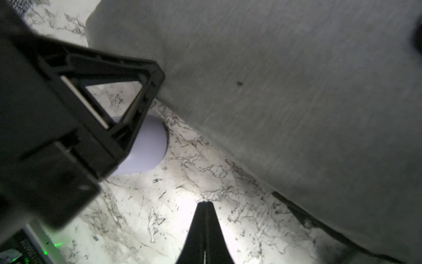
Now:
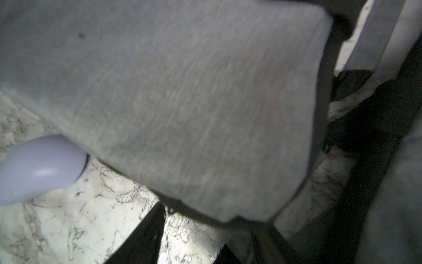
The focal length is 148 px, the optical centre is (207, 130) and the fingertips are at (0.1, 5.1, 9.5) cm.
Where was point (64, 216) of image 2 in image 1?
[142, 199]
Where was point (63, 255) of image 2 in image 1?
[143, 236]
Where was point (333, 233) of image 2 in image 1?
out of view
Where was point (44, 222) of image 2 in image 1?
[120, 200]
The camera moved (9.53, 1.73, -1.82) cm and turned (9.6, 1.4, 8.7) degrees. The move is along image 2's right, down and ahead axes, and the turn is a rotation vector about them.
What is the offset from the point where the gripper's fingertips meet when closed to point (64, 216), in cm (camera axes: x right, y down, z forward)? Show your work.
In image 1: (142, 199)
Lens distortion: small
With the camera's turn undone = (142, 199) rotated by (-9.6, -1.4, -8.7) degrees = (145, 244)
Shift in x = 145 - 64 = 81 px
Pixels from centre = 145 - 207 = -62 px
Depth = (focal length · move right - pixels from centre · move ahead) / shift = (148 · 9.53 - (-62) · (-1.82)) / 81 = (1410.44 - 112.84) / 81 = 1297.6 / 81 = 16.0 cm
Right of the camera ≈ -15.5 cm
Down from the camera ≈ 8.7 cm
From the fingertips = (right, down, depth) - fingertips = (-15.5, 8.7, 16.0) - (0.1, 5.1, 9.5) = (-15.6, 3.6, 6.5) cm
Between the fingers? no
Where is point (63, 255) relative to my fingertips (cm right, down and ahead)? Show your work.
In image 1: (143, 236)
Lens distortion: small
With the camera's turn undone = (143, 236) rotated by (-9.6, -1.4, -8.7) degrees = (150, 292)
Shift in x = 150 - 63 = 87 px
Pixels from centre = 150 - 207 = -57 px
Depth = (focal length · move right - pixels from centre · move ahead) / shift = (148 · 9.53 - (-57) · (-1.82)) / 87 = (1410.44 - 103.74) / 87 = 1306.7 / 87 = 15.0 cm
Right of the camera ≈ -14.7 cm
Down from the camera ≈ 11.8 cm
From the fingertips = (right, down, depth) - fingertips = (-14.7, 11.8, 15.0) - (0.1, 5.1, 9.5) = (-14.8, 6.7, 5.5) cm
Between the fingers? no
